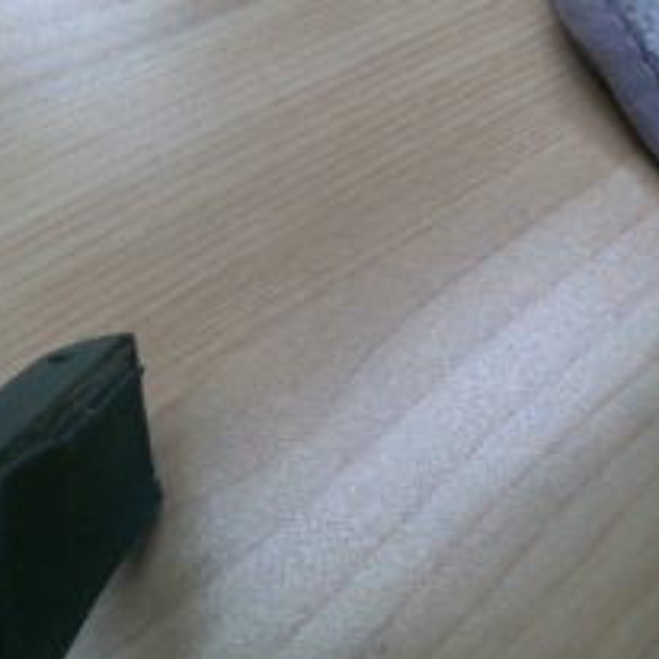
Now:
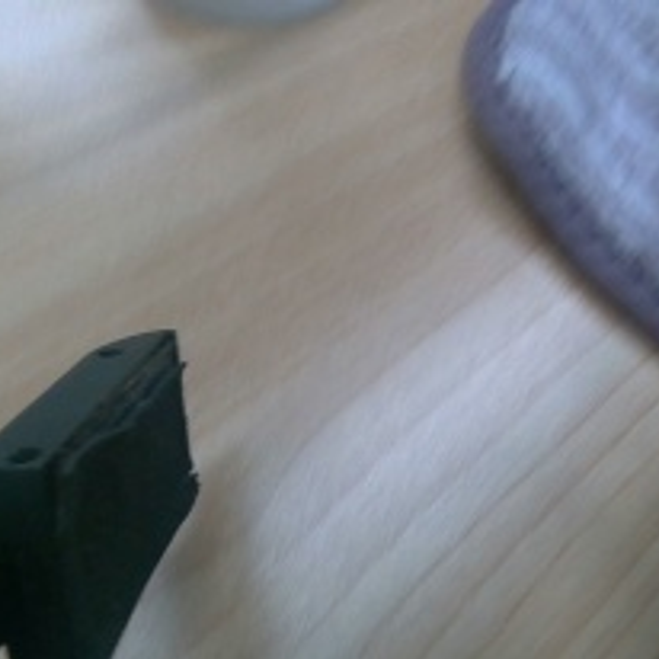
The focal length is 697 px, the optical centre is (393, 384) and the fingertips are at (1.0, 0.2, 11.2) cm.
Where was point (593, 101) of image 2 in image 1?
out of view
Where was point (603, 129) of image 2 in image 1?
out of view
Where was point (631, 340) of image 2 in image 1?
out of view
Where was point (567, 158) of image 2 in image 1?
out of view
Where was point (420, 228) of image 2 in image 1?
[503, 129]
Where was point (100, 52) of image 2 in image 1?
out of view
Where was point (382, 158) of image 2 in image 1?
[463, 56]
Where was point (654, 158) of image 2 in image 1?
out of view
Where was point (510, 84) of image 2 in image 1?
out of view
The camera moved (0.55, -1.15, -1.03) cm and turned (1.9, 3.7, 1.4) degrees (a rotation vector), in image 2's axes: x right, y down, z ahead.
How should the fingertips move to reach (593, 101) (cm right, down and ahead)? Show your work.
Match in image 1: out of view, so can't triangulate
Depth ≈ 15.7 cm
Right of the camera = (x − centre x) × depth / focal length = (593 − 393) × 15.7 / 697 = 4.5 cm
Down from the camera = (y − centre y) × depth / focal length = (101 − 384) × 15.7 / 697 = -6.4 cm
From the fingertips = (right, down, depth) − fingertips = (4.5, -6.4, 15.7) − (1.0, 0.2, 11.2) = (3.5, -6.6, 4.5) cm
Between the fingers? no
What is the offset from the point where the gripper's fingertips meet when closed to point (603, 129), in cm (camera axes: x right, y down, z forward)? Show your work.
Match in image 1: out of view, so can't triangulate
Depth ≈ 15.4 cm
Right of the camera = (x − centre x) × depth / focal length = (603 − 393) × 15.4 / 697 = 4.6 cm
Down from the camera = (y − centre y) × depth / focal length = (129 − 384) × 15.4 / 697 = -5.6 cm
From the fingertips = (right, down, depth) − fingertips = (4.6, -5.6, 15.4) − (1.0, 0.2, 11.2) = (3.6, -5.8, 4.2) cm
Between the fingers? no
